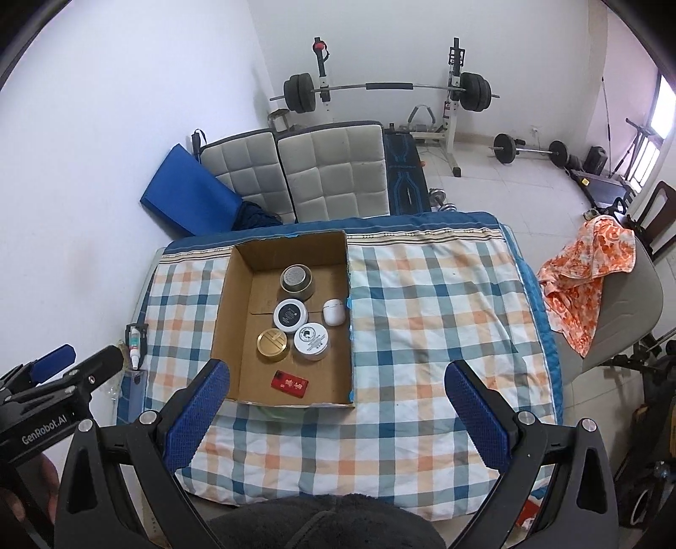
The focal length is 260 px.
Q1. 80cm: is the spot at column 473, row 291 farther than that from the camera? True or false?
A1. False

Q2. How far away does the spot at column 550, row 190 sit from the point where this was shot?
A2. It's 163.5cm away.

Q3. Identify whichever of the spot at column 174, row 266 and the spot at column 329, row 119 lies farther from the camera.
A3. The spot at column 329, row 119 lies farther out.

Q4. I want to know how far the spot at column 124, row 318 is from the camera.
A4. Roughly 64.0cm from the viewpoint.

Q5. Distance of the spot at column 520, row 144 from the lens?
A5. That's 186.9cm.

Q6. Compute the depth of the spot at column 124, row 288 in camera coordinates.
A6. Maybe 64.7cm.

Q7. In the actual world, the spot at column 520, row 144 is how far from the spot at column 174, row 266?
A7. Roughly 301.1cm.

Q8. how far apart the spot at column 473, row 291 and the spot at column 329, row 119
A8. About 188.0cm.

